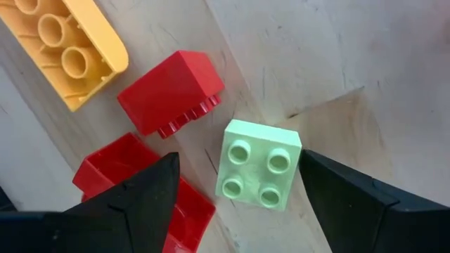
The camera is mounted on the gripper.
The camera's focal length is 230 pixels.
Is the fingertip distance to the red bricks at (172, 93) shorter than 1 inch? nope
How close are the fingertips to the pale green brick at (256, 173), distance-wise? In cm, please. Something like 1.4 centimetres.
